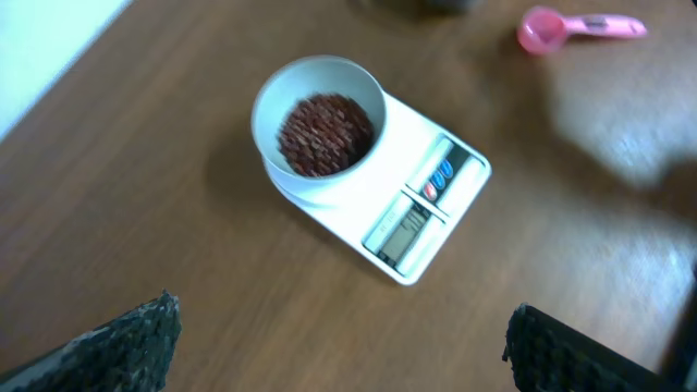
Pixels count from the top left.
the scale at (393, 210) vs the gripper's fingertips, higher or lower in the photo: Higher
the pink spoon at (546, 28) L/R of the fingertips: Right
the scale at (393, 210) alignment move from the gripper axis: 0.044 m to the right; 0.094 m down
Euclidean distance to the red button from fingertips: 0.273 m
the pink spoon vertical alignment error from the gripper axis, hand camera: 0.068 m up
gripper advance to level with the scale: 0.236 m
